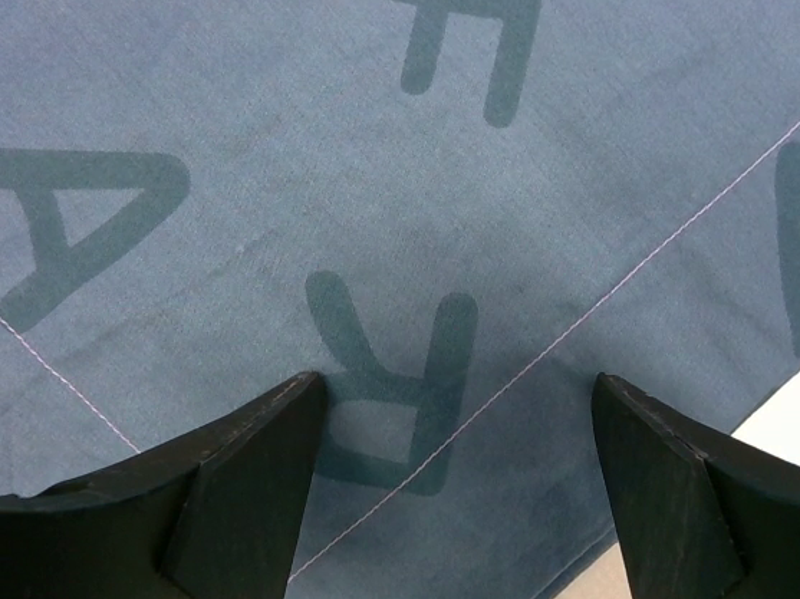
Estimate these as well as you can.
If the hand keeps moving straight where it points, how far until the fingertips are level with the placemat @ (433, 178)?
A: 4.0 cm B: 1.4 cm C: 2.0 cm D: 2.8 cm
A
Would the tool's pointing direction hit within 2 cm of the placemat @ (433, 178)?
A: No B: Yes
A
